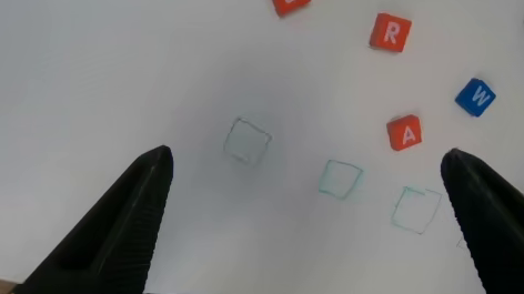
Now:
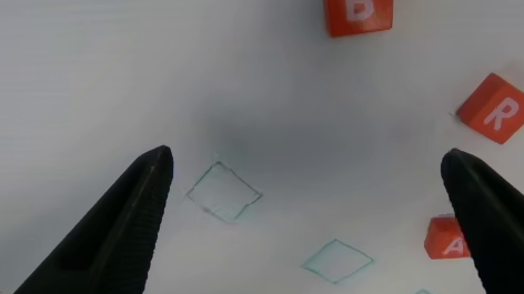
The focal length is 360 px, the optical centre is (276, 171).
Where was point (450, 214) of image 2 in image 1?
[399, 116]
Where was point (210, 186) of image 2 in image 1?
[237, 138]
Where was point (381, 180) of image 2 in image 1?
[343, 102]
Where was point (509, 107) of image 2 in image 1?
[393, 27]
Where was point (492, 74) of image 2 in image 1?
[379, 14]
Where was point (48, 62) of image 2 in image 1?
[126, 78]
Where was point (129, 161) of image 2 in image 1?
[182, 133]
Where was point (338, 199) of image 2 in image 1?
[320, 124]
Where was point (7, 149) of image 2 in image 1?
[104, 146]
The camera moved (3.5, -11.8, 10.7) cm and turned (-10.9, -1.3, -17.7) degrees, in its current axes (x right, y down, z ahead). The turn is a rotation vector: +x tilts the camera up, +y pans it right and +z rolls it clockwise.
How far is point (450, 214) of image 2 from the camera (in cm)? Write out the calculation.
Same point in image 1: (399, 116)
Lens distortion: small
Corrected for the turn = (399, 116) rotated by (10.9, 1.3, 17.7) degrees = (435, 88)
Disparity in y = 88 - 214 = -126 px
Pixels from centre = 88 - 171 = -83 px
Depth = (focal length * move down - pixels from centre * move ahead) / disparity = (360 * (-11.8) - (-83) * 10.7) / (-126) = (-4248 - (-888.1)) / (-126) = -3359.9 / (-126) = 26.7 cm
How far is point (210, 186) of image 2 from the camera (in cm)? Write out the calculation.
Same point in image 1: (237, 138)
Lens distortion: small
Corrected for the turn = (237, 138) rotated by (10.9, 1.3, 17.7) degrees = (267, 58)
Disparity in y = 58 - 186 = -128 px
Pixels from centre = 58 - 171 = -113 px
Depth = (focal length * move down - pixels from centre * move ahead) / disparity = (360 * (-11.8) - (-113) * 10.7) / (-128) = (-4248 - (-1209.1)) / (-128) = -3038.9 / (-128) = 23.7 cm
